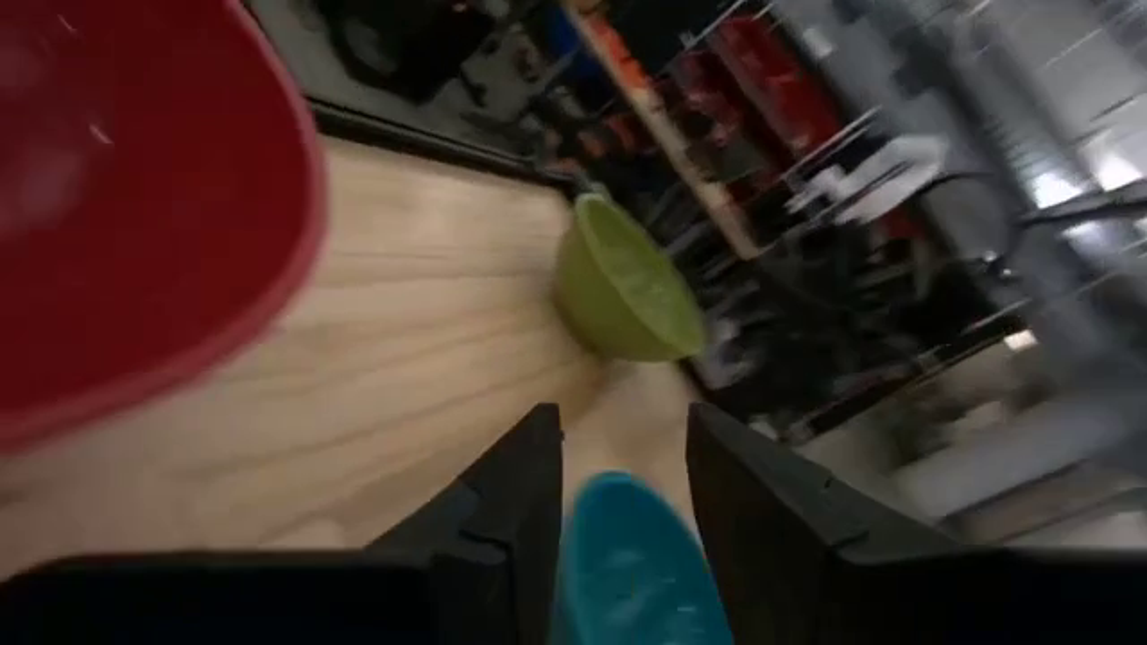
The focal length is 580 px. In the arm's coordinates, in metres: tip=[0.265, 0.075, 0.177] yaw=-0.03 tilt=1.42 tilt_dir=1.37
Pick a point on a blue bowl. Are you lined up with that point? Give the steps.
Blue bowl: at (626, 565)
Where the gripper would land, going straight down: below the picture
Offset right in the picture ≈ 0.193 m
Offset up in the picture ≈ 0.138 m
Picture right, in the arm's axes = (cos(yaw), sin(yaw)) = (cos(-0.03), sin(-0.03)) = (1.000, -0.030)
Picture up, in the arm's axes = (-sin(yaw), cos(yaw)) = (0.030, 1.000)
Move = offset right × picture right + offset up × picture up = 0.193 × (1.000, -0.030) + 0.138 × (0.030, 1.000) = (0.197, 0.132) m
Target = tip + move = (0.265, 0.075) + (0.197, 0.132) = (0.462, 0.207) m
Length of the move = √(0.197² + 0.132²) = 0.237 m
Lined up (within 0.02 m)? 0.237 ≥ 0.02, so no
